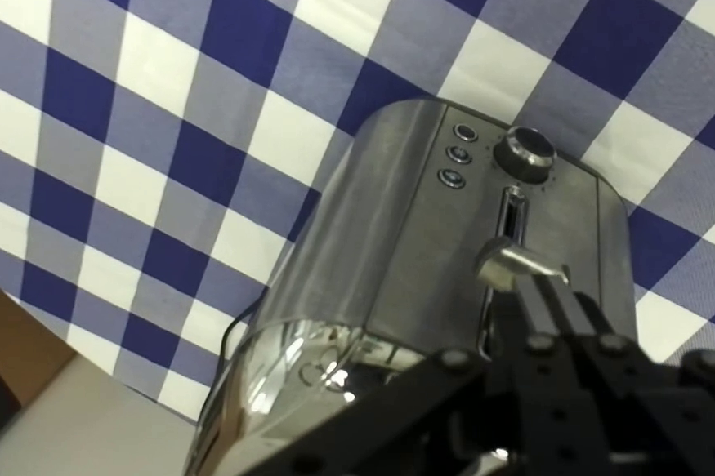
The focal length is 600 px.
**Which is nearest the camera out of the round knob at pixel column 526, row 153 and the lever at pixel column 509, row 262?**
the lever

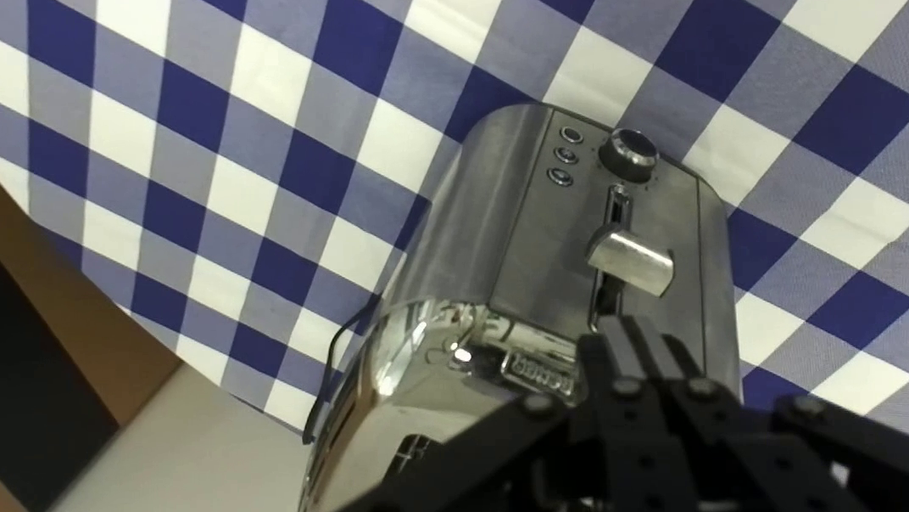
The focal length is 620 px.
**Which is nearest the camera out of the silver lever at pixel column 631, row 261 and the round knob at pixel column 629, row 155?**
the silver lever

